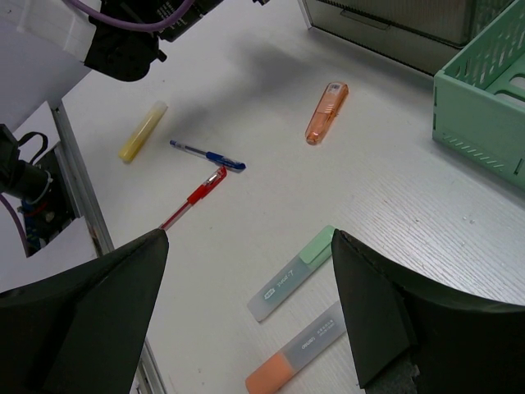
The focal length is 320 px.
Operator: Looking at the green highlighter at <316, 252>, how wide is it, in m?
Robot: 0.023 m.
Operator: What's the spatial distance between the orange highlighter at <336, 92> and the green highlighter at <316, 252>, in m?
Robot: 0.200 m.
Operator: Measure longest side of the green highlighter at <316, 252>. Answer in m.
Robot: 0.110 m.
